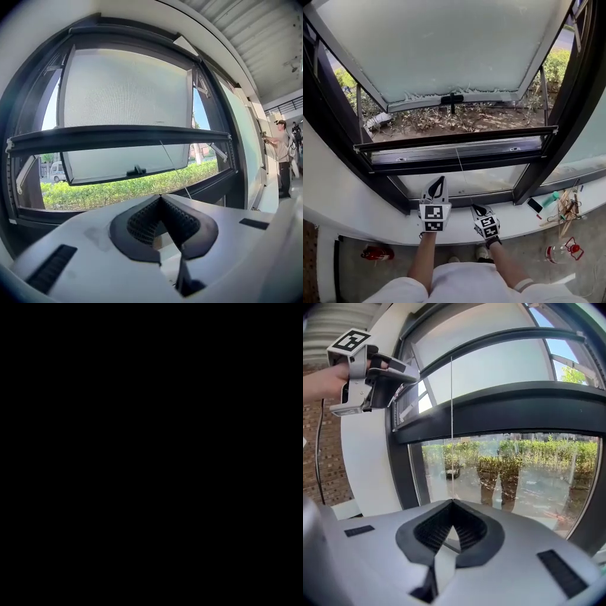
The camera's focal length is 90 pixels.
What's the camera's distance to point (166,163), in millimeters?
~615 millimetres
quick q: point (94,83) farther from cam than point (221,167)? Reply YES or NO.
NO
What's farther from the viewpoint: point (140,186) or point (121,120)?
point (140,186)
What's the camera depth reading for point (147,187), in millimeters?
~1252 millimetres
